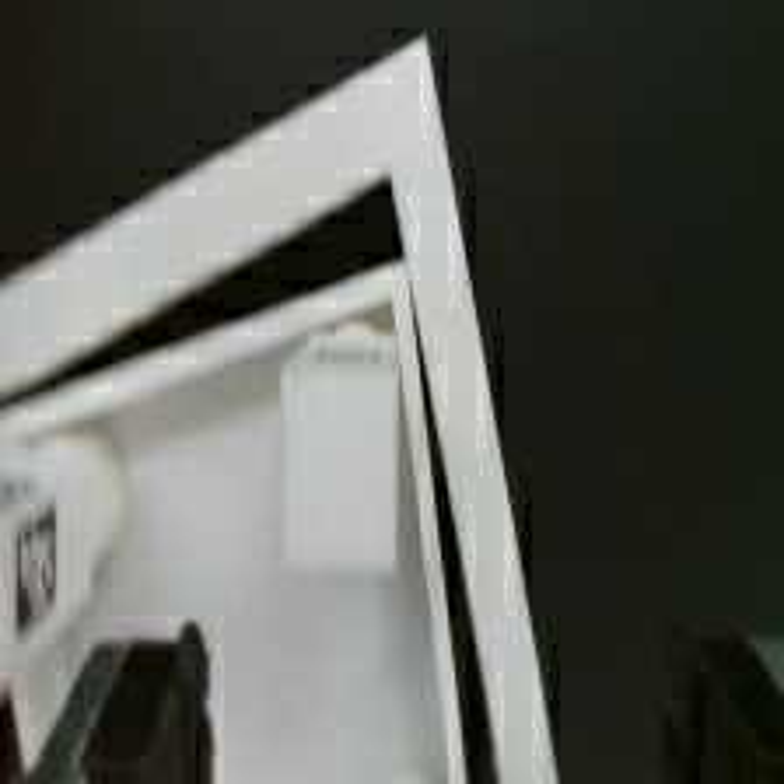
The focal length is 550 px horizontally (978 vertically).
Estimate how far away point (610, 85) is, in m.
0.226
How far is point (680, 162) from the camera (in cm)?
22.9
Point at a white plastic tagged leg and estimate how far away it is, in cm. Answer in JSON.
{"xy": [341, 393], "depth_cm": 14.0}
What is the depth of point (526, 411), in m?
0.234
